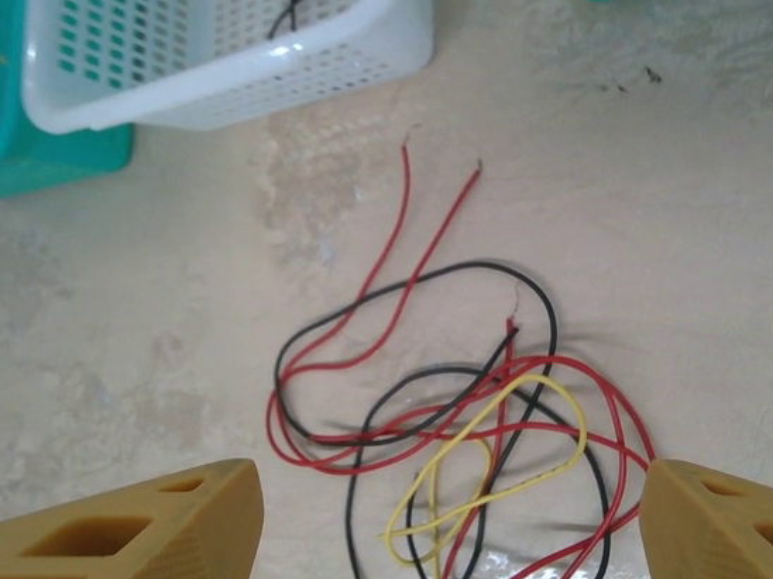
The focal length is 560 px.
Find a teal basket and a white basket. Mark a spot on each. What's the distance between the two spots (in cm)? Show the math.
Teal basket: at (35, 158), depth ≈ 36.5 cm
White basket: at (145, 35), depth ≈ 38.8 cm
Difference in the image plane ≈ 11.0 cm
Depth difference = 38.8 − 36.5 = 2.3 cm
Straight-line distance = √(difference in the image plane² + depth difference²) = √(11.0² + 2.3²) = 11.2 cm
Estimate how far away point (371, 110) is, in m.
0.356
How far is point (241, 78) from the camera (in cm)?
26.4
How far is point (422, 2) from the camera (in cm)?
31.2
